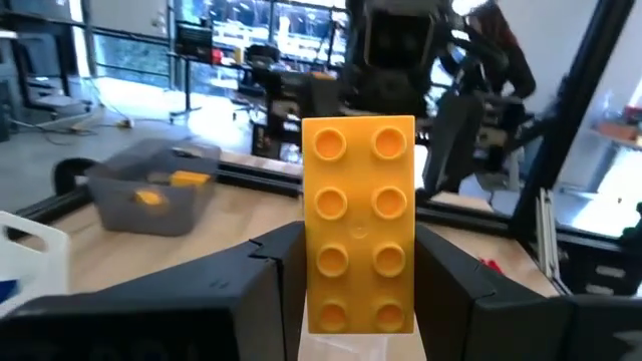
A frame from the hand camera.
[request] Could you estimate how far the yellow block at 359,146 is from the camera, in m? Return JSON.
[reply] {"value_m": 0.096}
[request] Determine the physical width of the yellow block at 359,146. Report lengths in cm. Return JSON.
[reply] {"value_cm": 3.2}
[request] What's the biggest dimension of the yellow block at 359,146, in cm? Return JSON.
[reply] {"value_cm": 6.5}
